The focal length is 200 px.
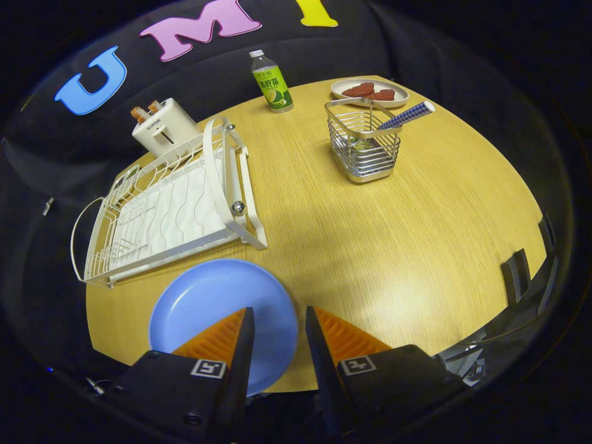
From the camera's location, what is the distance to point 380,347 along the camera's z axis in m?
0.08

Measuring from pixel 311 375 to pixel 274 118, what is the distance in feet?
1.78

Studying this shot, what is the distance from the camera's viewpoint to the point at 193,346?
0.254 ft

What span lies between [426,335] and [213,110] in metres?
0.83

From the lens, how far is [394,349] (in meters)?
0.07

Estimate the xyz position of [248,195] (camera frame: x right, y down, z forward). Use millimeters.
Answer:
(-67, -44, 281)

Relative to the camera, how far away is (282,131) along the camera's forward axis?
387 millimetres

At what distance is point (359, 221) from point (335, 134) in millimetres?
136

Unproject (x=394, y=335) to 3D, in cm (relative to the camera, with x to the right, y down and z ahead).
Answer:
(10.6, 13.1, 15.9)

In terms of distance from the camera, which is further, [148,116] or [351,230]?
[148,116]

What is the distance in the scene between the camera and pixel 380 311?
17.8 centimetres

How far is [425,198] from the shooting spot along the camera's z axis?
0.23 metres

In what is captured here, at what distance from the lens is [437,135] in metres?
0.29

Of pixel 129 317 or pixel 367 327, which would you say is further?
pixel 129 317

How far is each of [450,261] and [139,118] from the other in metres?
0.65

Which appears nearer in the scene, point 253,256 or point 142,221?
point 253,256

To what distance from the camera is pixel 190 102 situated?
0.49 m
